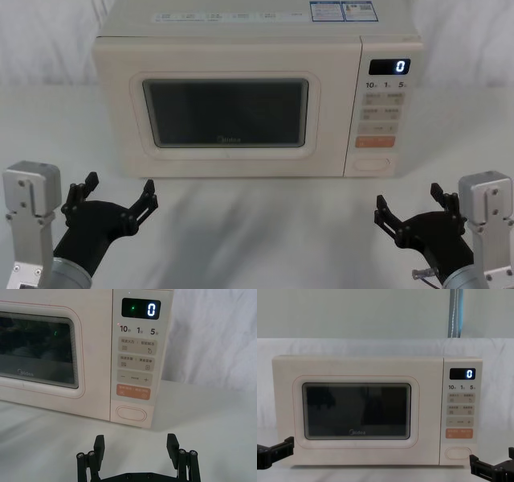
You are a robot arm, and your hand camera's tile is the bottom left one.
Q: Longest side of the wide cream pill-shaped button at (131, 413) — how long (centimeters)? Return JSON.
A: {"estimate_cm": 5.8}
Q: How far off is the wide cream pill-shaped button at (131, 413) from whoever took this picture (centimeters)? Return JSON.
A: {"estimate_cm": 29.4}
